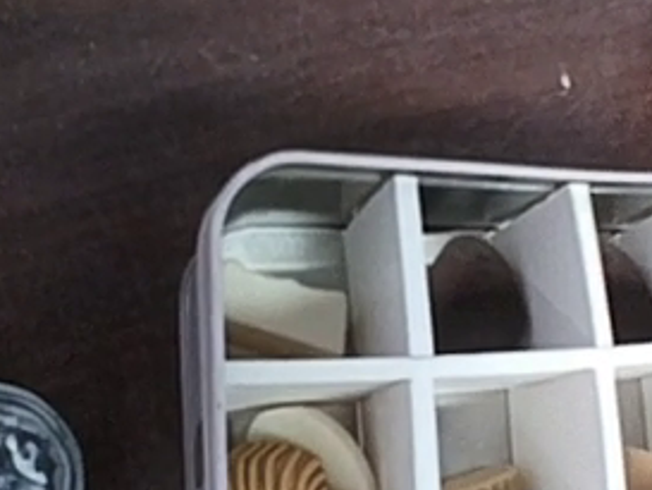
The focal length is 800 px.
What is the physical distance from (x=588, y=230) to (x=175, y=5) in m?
0.138

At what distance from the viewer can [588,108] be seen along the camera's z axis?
0.264m

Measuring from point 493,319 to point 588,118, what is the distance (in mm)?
97

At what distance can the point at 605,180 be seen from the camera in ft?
0.636

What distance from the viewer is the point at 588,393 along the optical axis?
0.182 metres

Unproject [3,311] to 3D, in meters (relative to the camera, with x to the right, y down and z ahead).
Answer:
(-0.084, 0.018, 0.197)

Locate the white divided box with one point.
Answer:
(552, 345)

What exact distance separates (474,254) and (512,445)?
0.054m

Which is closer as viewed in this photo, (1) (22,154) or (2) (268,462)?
(2) (268,462)

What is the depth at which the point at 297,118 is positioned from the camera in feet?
0.770

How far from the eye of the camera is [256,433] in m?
0.183

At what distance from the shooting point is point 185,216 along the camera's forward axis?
0.217m

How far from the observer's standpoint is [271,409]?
7.29 inches

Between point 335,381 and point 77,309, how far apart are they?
0.256ft

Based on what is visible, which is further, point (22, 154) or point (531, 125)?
point (531, 125)

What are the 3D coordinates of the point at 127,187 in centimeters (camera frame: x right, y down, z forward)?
(-5.4, -1.6, 21.5)

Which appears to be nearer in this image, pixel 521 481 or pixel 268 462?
pixel 268 462

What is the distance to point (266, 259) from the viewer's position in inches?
8.19
